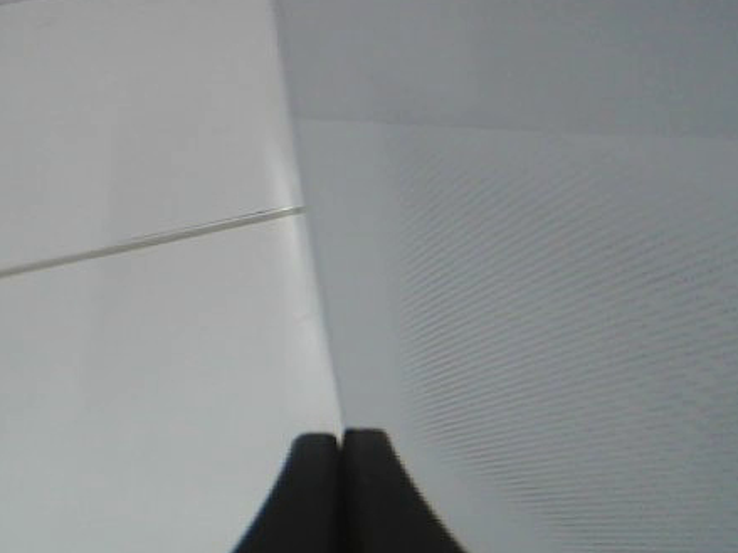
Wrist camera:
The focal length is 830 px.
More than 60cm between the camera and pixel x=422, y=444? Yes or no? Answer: No.
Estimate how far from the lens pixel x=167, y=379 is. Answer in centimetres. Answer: 47.5cm.
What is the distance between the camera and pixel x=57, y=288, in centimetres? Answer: 56.9cm.
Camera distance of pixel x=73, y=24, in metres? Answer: 1.044m.
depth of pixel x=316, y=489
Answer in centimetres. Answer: 9.8cm.
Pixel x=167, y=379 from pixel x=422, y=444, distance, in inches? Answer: 8.7in.
